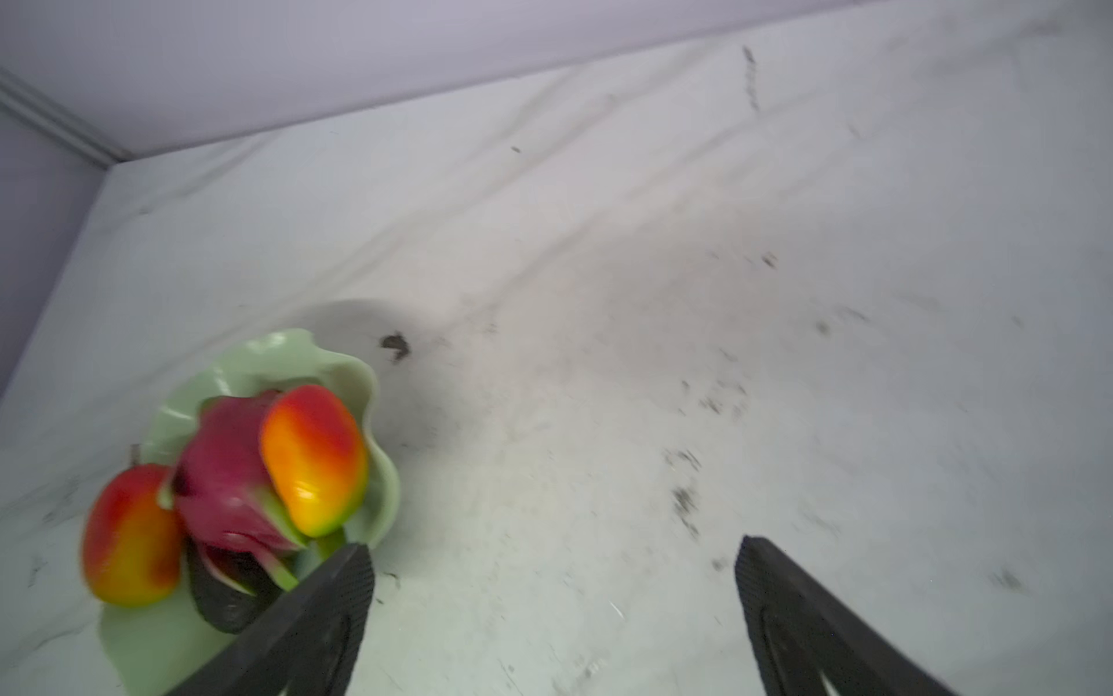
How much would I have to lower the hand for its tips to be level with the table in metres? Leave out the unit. 0.173
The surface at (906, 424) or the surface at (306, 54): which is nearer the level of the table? surface at (906, 424)
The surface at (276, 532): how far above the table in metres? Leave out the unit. 0.068
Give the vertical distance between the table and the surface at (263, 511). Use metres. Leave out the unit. 0.082
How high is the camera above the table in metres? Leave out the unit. 0.275
